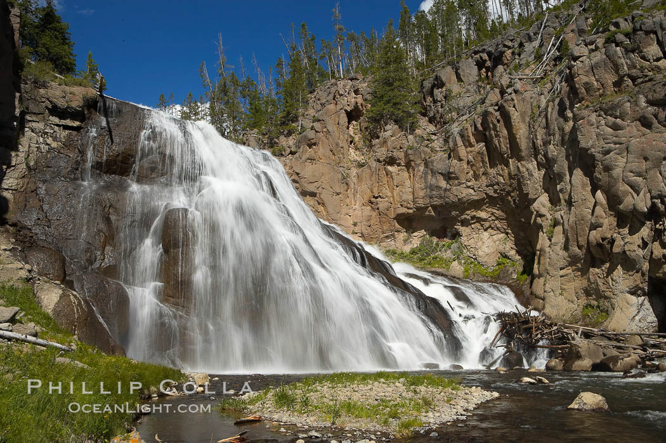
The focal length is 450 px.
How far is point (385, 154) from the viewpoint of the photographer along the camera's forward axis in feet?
117

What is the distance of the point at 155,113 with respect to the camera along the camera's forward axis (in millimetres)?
26156

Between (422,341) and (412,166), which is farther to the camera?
(412,166)

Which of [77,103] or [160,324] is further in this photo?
[77,103]

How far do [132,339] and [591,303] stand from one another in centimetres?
2086

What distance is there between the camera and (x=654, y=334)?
718 inches

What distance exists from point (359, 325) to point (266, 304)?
4136 millimetres

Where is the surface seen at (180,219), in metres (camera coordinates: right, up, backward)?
(-6.61, 0.10, -19.47)

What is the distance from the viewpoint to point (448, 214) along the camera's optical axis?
3288cm

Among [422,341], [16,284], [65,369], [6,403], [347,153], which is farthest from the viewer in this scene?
[347,153]

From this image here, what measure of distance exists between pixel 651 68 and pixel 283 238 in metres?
20.0

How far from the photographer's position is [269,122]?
43938 mm

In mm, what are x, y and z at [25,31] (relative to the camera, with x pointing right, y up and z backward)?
(-23883, 14764, -34906)

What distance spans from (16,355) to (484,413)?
1003 cm

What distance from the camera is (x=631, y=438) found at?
8.39m

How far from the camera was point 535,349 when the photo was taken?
20000 millimetres

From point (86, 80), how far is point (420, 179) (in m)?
22.5

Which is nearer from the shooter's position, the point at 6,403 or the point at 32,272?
the point at 6,403

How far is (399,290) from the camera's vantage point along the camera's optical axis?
22828mm

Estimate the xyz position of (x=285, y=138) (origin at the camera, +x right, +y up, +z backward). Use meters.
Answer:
(-4.59, 8.00, -43.06)

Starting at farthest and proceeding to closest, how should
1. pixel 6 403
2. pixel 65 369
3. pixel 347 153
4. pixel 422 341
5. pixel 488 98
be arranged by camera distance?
1. pixel 347 153
2. pixel 488 98
3. pixel 422 341
4. pixel 65 369
5. pixel 6 403

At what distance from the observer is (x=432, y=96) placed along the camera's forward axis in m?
40.5

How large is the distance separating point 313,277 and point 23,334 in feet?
39.0
